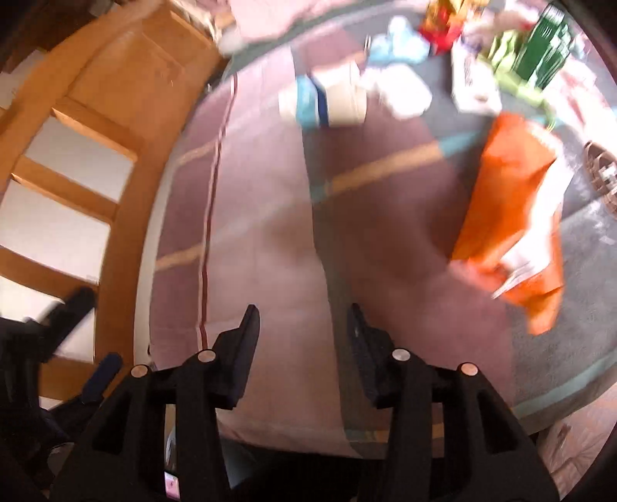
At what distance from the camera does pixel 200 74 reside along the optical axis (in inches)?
21.00

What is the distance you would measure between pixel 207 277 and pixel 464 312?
253 mm

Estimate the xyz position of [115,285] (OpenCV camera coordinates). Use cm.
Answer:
(-30.4, 5.6, 28.4)

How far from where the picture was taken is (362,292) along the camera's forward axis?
0.160 metres

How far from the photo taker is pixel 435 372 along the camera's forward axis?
0.230 ft

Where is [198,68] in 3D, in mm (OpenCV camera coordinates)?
(-341, -579, 529)

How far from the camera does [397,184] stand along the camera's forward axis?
0.551 ft

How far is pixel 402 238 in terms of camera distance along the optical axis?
15.5 cm

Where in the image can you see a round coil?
(602,170)

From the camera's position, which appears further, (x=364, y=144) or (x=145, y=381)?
(x=364, y=144)

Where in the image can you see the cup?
[328, 100]

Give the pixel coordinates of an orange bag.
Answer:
(513, 205)

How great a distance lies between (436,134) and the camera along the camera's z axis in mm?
159

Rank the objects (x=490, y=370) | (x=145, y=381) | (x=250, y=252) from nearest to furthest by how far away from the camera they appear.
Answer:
(x=145, y=381), (x=490, y=370), (x=250, y=252)

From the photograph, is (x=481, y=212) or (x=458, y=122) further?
(x=458, y=122)

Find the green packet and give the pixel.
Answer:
(548,50)

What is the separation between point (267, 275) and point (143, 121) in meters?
0.463

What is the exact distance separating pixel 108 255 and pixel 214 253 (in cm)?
21.3

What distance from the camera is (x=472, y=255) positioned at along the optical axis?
11.4 centimetres

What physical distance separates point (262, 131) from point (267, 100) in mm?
80

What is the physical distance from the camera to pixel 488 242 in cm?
10.1
